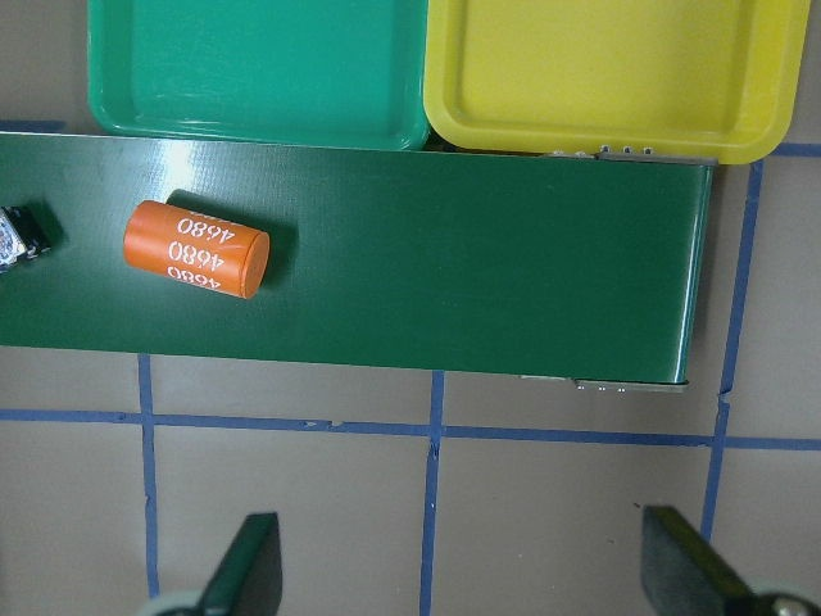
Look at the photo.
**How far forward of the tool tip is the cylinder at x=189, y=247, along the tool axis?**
233 millimeters.

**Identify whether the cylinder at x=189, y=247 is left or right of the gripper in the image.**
Left.

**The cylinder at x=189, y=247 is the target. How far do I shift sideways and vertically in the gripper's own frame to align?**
Left by 157 millimeters, up by 72 millimeters.

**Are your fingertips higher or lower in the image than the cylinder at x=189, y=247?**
Lower.

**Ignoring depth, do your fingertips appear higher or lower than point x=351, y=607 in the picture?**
Higher.

